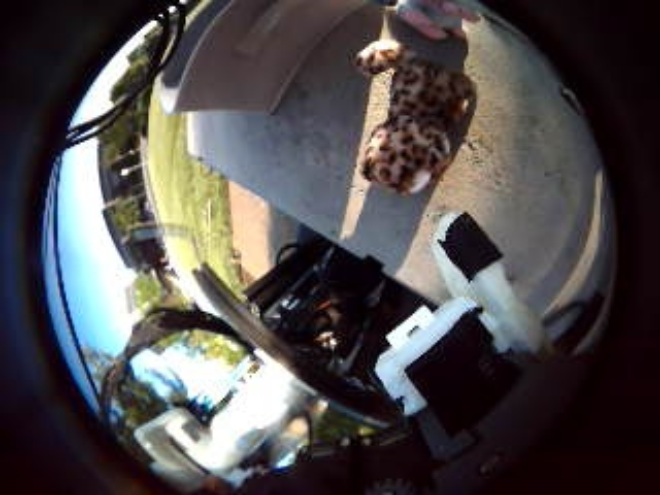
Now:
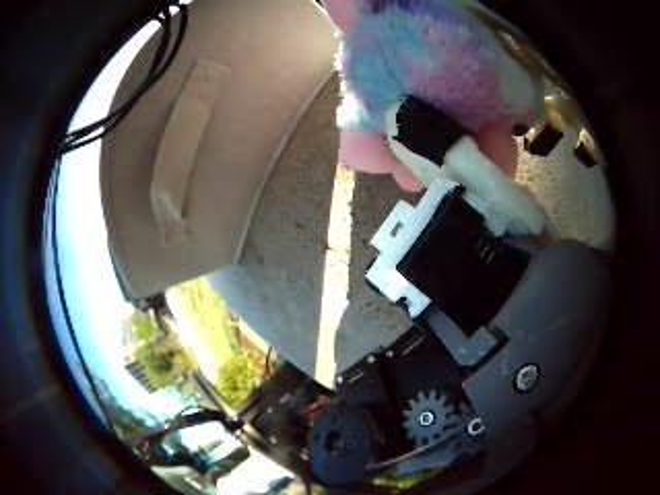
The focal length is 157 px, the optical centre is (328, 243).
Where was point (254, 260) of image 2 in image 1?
[296, 100]
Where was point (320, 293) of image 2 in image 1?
[365, 104]
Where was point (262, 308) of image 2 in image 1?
[293, 154]
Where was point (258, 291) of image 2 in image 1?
[293, 133]
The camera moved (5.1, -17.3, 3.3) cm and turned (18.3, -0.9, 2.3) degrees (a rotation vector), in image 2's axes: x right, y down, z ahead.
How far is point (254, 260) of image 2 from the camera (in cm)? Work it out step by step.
Same point in image 1: (296, 100)
Lens distortion: too large to triangulate
Depth ≈ 21.1 cm
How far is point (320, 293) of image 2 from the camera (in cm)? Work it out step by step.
Same point in image 1: (365, 104)
Lens distortion: too large to triangulate
Depth ≈ 16.4 cm
